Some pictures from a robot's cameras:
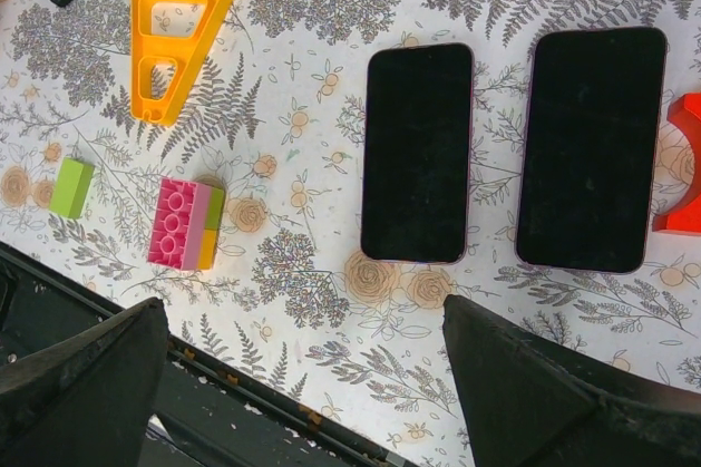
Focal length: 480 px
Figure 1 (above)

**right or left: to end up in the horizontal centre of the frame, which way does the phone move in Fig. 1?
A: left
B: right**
A: left

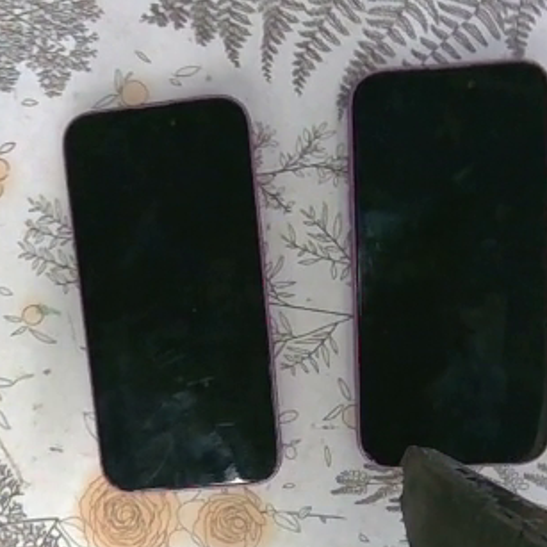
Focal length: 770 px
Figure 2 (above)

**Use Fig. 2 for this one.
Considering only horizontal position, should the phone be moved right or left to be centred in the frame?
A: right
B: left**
A: right

